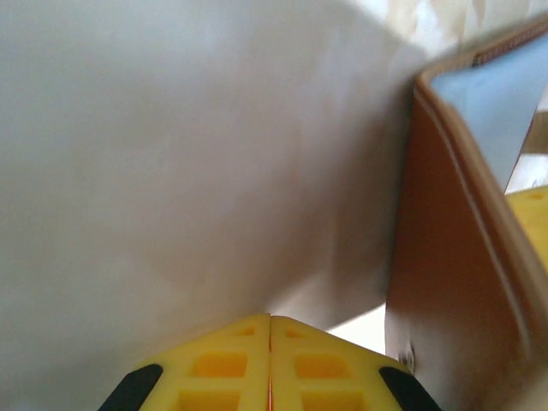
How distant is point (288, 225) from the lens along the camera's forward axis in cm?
8.5

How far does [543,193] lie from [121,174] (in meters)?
0.159

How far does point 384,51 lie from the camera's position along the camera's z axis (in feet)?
0.257

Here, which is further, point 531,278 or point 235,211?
point 235,211

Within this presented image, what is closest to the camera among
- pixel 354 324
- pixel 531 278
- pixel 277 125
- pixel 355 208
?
pixel 531 278

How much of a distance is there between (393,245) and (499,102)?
5.6 cm

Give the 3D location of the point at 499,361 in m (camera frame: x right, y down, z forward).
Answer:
(0.038, 0.025, 0.054)

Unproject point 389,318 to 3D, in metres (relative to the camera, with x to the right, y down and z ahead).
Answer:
(0.047, 0.042, 0.130)

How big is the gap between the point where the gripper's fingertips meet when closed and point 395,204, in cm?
5.8

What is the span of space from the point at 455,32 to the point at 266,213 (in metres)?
0.073

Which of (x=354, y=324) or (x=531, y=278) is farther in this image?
(x=354, y=324)

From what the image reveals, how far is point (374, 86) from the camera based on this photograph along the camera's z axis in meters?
0.081

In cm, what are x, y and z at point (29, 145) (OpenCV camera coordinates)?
(-3.3, -0.9, 4.6)

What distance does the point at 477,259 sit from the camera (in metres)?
0.060

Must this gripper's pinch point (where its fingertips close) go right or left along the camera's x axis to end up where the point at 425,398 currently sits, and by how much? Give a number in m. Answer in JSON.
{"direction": "right", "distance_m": 0.025}

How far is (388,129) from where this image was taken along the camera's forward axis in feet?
0.302

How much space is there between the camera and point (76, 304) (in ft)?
0.200

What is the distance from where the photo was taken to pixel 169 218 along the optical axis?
0.064 metres

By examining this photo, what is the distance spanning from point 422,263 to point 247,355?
0.053 metres

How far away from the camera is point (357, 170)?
92mm

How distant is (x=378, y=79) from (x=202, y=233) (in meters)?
0.055

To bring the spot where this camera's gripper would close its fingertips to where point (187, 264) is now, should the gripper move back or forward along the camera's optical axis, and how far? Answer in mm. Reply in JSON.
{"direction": "back", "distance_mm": 22}

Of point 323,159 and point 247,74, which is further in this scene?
point 323,159

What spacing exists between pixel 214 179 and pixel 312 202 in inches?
1.20

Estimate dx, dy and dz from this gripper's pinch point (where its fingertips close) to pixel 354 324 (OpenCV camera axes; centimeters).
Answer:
(3.4, 1.3, 4.4)

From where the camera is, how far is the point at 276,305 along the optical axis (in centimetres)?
9.8

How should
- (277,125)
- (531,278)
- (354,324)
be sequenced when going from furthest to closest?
(354,324) > (277,125) > (531,278)
